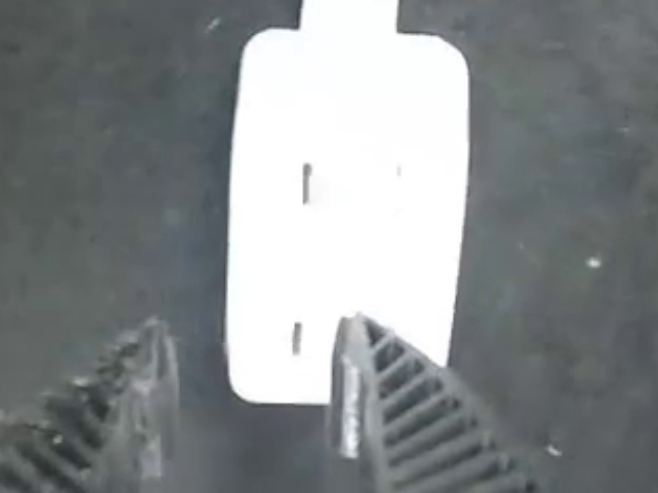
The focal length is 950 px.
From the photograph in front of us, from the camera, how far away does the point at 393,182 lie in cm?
14.0

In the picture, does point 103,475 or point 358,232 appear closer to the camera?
point 103,475

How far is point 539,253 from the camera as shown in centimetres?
15.0

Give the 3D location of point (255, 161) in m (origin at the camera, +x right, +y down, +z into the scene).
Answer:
(-0.011, -0.012, 0.136)

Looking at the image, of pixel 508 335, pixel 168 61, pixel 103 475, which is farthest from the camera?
pixel 508 335

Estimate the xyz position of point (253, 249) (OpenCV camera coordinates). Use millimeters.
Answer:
(-11, 0, 140)

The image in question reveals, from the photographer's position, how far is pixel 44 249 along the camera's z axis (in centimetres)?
13.9

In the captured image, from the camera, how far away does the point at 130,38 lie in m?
0.13

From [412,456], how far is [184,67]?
0.206 feet

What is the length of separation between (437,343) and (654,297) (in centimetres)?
3.5

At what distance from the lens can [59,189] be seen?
136mm

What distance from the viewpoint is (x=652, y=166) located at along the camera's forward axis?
0.15 meters

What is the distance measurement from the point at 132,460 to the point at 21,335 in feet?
0.12

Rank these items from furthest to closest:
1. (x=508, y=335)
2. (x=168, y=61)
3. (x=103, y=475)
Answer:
(x=508, y=335)
(x=168, y=61)
(x=103, y=475)

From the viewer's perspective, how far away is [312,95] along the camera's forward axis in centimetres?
13.5

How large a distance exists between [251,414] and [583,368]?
2.12 inches

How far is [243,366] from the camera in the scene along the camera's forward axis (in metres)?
0.15

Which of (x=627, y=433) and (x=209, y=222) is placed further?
(x=627, y=433)

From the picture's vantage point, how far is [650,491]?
166 millimetres

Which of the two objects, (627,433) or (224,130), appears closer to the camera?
(224,130)

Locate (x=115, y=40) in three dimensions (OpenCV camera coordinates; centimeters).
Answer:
(-3.0, -2.9, 13.1)

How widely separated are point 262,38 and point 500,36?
34mm

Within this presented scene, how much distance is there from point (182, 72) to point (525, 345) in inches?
2.72
